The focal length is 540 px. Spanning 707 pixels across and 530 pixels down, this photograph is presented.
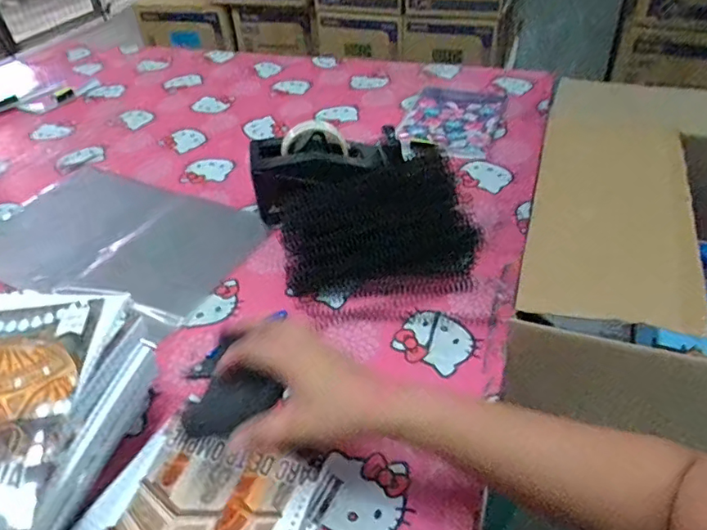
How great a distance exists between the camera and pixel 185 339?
59.1 cm

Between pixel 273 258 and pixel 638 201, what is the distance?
0.526 metres

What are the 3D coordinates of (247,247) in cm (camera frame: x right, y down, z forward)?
(-13.7, -2.3, 69.6)

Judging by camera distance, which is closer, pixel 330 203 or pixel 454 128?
pixel 330 203

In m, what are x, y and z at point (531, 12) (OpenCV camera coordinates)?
(0.629, -0.891, 1.897)

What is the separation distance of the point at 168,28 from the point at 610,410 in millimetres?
2219

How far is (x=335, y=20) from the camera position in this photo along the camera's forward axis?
6.170ft

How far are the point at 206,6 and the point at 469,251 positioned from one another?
72.06 inches

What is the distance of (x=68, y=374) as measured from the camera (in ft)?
1.360

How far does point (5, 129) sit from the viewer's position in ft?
3.303

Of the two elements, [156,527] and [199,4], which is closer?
[156,527]

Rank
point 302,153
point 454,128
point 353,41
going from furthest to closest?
point 353,41 → point 454,128 → point 302,153

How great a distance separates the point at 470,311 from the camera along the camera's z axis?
0.589m

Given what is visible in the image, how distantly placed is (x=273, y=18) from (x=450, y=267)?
1.657 meters

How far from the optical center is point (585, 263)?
1.049 m

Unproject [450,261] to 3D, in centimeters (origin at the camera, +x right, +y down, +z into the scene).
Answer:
(11.6, -0.4, 64.2)

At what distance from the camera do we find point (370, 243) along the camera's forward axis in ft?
2.164

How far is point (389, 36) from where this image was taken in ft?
5.999

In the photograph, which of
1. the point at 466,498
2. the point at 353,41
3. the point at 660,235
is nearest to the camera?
the point at 466,498

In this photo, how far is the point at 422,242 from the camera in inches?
25.64

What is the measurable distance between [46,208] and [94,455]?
524 millimetres

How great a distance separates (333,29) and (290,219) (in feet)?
4.698
